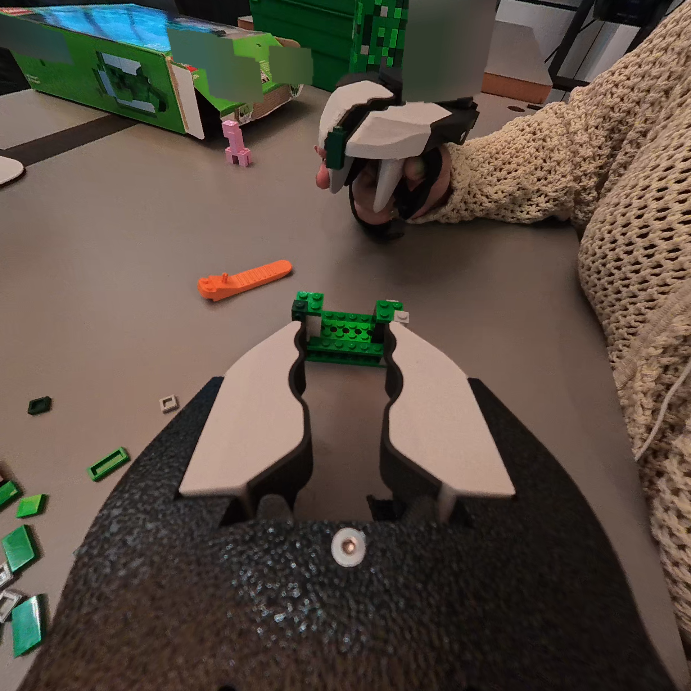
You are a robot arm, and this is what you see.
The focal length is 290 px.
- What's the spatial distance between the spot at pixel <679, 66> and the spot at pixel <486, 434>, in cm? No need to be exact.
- Around 34 centimetres.
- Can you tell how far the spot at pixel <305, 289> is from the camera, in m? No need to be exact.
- The camera is 0.23 metres from the spot at pixel <305, 289>.
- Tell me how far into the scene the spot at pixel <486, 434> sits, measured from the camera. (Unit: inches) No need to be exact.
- 3 inches from the camera.
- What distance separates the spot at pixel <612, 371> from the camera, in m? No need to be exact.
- The depth is 0.21 metres.
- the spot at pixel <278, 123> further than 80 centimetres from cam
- no
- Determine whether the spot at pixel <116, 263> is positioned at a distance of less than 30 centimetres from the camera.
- yes
